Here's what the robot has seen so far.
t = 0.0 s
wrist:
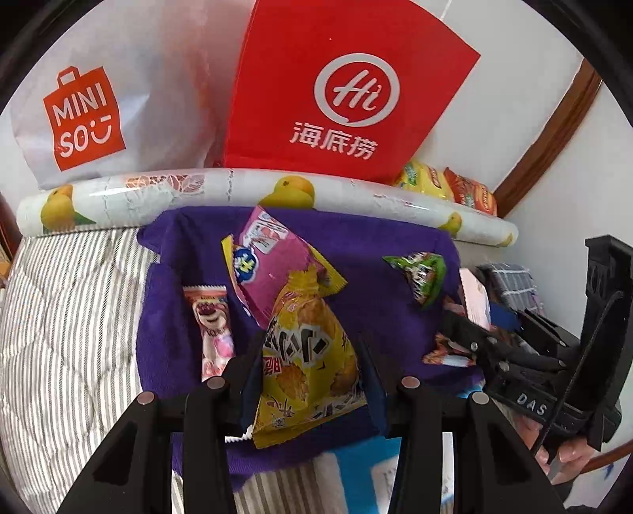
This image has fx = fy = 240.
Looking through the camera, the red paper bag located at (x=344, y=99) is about 7.3 in away.
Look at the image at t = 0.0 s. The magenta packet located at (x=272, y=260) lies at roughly 6.2 in from the camera.
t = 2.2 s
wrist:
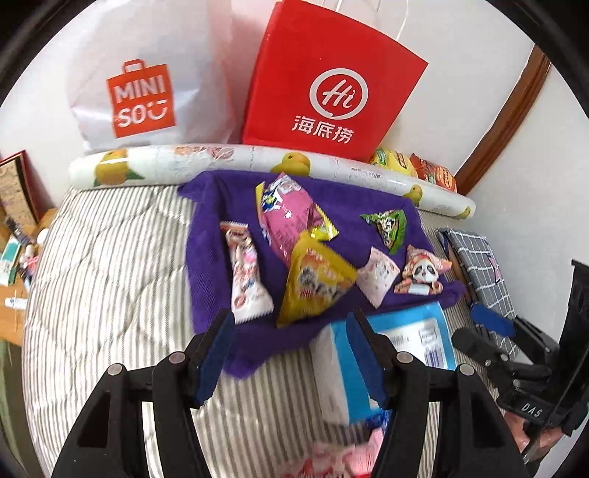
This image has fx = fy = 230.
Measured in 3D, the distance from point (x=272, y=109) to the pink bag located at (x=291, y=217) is 6.6 in.
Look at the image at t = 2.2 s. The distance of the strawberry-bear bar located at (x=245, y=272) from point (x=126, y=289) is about 5.2 in.
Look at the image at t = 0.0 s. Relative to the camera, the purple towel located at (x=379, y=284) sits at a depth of 10.3 in.
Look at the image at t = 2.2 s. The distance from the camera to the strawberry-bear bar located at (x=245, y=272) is 8.3 in.
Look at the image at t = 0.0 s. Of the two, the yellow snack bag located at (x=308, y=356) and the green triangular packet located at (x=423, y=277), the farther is the green triangular packet.
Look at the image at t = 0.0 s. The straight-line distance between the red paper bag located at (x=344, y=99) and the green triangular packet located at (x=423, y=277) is 7.9 in.
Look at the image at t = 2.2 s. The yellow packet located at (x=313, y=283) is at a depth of 7.2 in.
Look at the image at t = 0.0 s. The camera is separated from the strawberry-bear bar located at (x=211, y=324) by 6.2 in.
